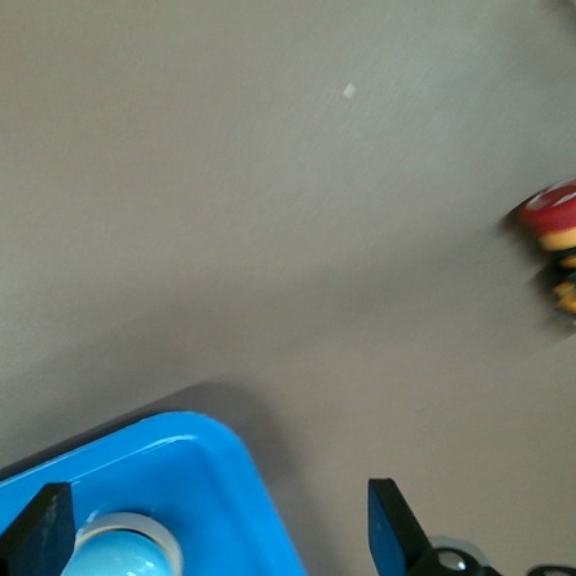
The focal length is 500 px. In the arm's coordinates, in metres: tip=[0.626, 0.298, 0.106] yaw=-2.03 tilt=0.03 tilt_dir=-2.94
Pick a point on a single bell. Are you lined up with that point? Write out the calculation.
Single bell: at (114, 575)
Where the gripper would land: (227, 389)
Gap right in the image ≈ -0.056 m
Gap up in the image ≈ -0.082 m
Image right, in the arm's axes = (cos(yaw), sin(yaw)) = (cos(-2.03), sin(-2.03)) = (-0.443, -0.896)
Image up, in the arm's axes = (-sin(yaw), cos(yaw)) = (0.896, -0.443)
Move = gap right * image right + gap up * image up = -0.056 * (-0.443, -0.896) + (-0.082) * (0.896, -0.443) = (-0.049, 0.087) m
Goal = tip + move = (0.626, 0.298) + (-0.049, 0.087) = (0.577, 0.385) m
Length of the move = sqrt((-0.049)^2 + 0.087^2) = 0.100 m
Lined up (within 0.02 m)? 0.100 >= 0.02, so no
